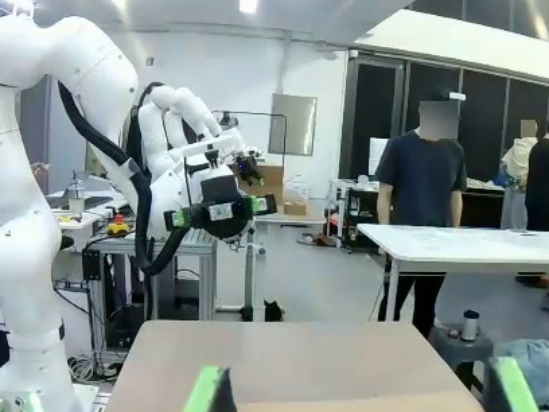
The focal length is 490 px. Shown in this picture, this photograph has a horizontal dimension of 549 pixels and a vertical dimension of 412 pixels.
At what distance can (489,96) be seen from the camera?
16.112 feet

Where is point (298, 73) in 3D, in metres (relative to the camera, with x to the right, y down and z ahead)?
(0.221, -1.356, 4.853)

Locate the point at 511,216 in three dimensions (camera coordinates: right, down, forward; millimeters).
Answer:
(2405, 91, 4538)

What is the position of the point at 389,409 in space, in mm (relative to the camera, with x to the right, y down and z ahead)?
(129, 236, 517)

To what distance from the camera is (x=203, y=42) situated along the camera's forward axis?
4773 millimetres

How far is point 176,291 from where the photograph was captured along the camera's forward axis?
8.590ft

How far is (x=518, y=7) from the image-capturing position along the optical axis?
4.62 meters

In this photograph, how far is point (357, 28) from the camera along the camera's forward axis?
4.32m

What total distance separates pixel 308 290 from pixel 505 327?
4.774ft

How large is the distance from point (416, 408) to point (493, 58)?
509.4 cm

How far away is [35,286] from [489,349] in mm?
1901

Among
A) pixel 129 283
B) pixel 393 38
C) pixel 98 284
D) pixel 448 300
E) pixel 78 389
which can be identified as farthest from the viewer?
pixel 393 38

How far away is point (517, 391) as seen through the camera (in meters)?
0.11

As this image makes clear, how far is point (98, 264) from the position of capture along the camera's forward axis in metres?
2.18

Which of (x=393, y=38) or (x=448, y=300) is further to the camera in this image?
(x=393, y=38)

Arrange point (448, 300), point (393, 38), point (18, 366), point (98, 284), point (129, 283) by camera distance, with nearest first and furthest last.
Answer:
1. point (18, 366)
2. point (98, 284)
3. point (129, 283)
4. point (448, 300)
5. point (393, 38)

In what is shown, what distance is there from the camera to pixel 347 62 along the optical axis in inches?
191.00

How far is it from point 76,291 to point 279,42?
343.8cm

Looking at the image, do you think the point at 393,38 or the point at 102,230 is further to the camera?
the point at 393,38

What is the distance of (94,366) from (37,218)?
168.8 cm

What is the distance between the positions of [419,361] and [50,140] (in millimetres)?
4504

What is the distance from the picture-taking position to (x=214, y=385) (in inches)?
4.94
